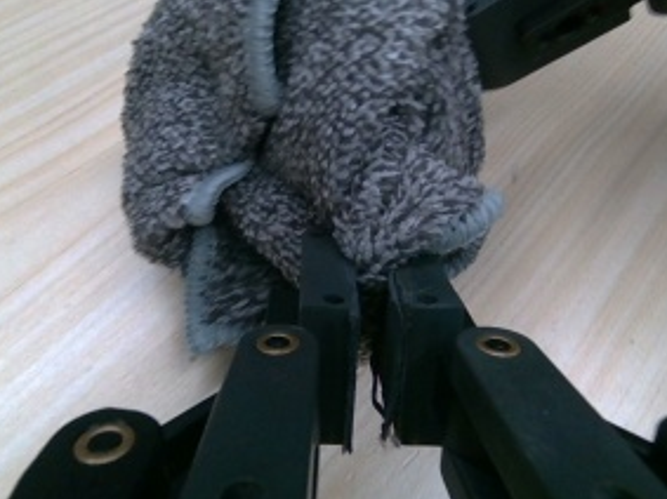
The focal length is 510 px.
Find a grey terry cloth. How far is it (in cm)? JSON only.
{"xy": [312, 135], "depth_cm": 9.1}
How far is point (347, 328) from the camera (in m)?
0.076
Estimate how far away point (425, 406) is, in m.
0.078
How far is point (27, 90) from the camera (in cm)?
17.4
